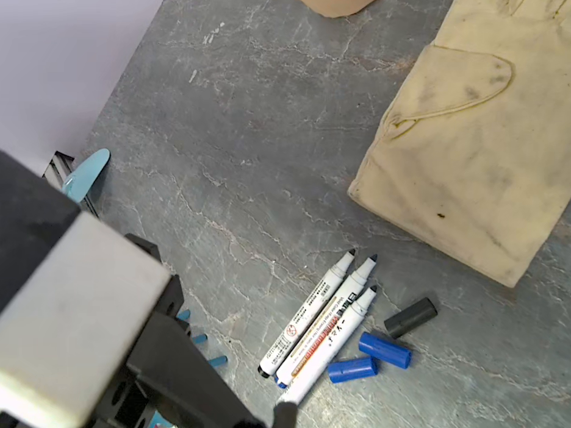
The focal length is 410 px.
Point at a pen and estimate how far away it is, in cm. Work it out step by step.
Position in the image: (337, 274)
Edge pixels: (261, 374), (355, 249)
Size in the image = √((355 - 261)² + (374 - 249)²) = 156 px
Physical size ≈ 12.3 cm
Distance = focal length · physical size / size in the image = 410 · 12.3 / 156 = 32.3 cm
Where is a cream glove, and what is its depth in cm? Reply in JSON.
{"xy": [523, 78], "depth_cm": 27.9}
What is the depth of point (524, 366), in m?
0.246
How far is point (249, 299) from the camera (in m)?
0.382
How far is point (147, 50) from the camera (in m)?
0.608
